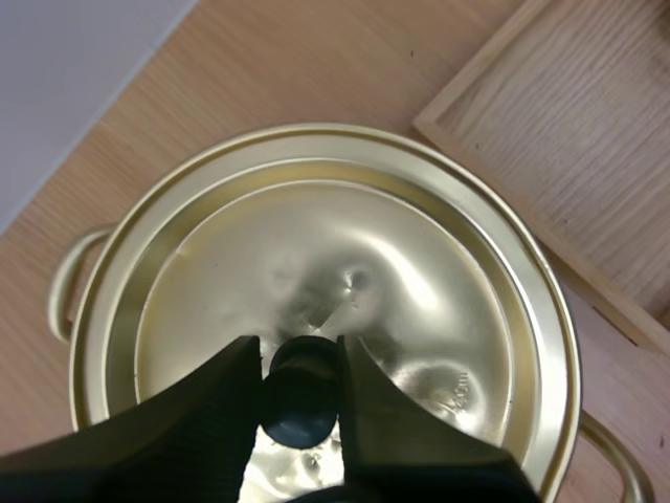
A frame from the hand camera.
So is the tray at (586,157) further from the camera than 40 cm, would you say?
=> no
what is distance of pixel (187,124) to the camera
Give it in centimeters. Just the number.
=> 23.8
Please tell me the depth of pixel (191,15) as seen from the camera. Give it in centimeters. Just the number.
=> 24.0
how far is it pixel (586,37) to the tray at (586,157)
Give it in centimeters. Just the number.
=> 6.1
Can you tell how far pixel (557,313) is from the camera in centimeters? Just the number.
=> 12.8
